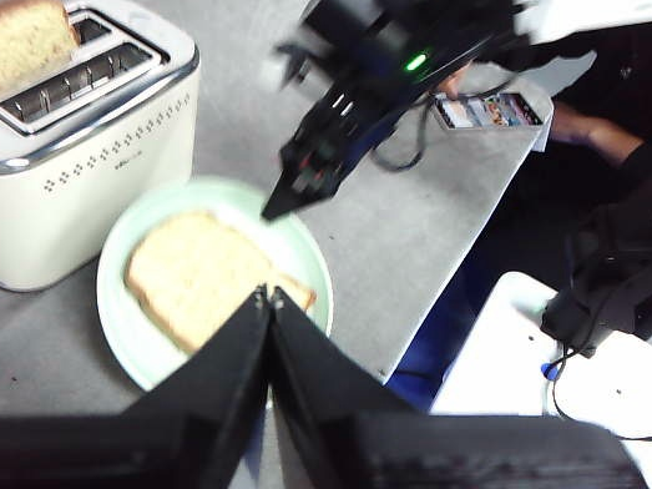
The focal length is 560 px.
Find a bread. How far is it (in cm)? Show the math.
Pixel: (193, 270)
Edge pixels: (173, 339), (251, 242)
Size in the image = √((251 − 173)² + (339 − 242)²) = 124 px
Real size ≈ 11.9 cm
Depth = focal length × real size / size in the image = 560 × 11.9 / 124 = 53.7 cm
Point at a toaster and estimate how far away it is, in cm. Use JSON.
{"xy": [28, 176], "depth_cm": 42.1}
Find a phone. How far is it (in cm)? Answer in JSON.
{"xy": [501, 111], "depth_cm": 85.7}
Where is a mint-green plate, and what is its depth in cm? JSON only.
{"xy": [143, 351], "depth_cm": 49.2}
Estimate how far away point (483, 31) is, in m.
0.406
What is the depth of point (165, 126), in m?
0.527
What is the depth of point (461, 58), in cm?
40.8
